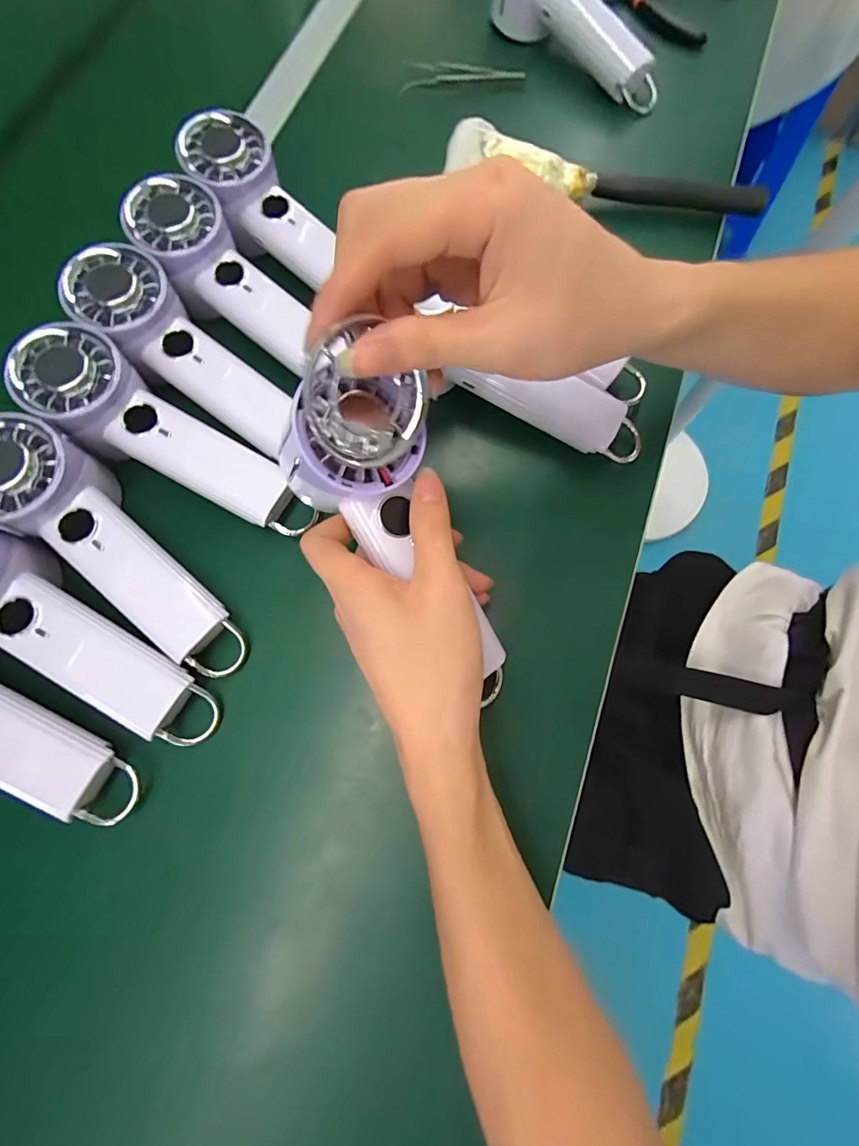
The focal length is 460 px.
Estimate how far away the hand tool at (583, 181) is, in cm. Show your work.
Edges: (449, 140), (760, 214)
Real size parallel to the image plane ≈ 24.8 cm
Size in pixels = √((760 − 449)² + (214 − 140)²) = 320 px
Distance from the camera = focal length × real size / size in pixels = 460 × 24.8 / 320 = 35.6 cm
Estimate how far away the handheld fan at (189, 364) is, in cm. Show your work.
Edges: (67, 261), (287, 426)
Real size parallel to the image plane ≈ 18.5 cm
Size in pixels = √((287 − 67)² + (426 − 261)²) = 275 px
Distance from the camera = focal length × real size / size in pixels = 460 × 18.5 / 275 = 30.9 cm
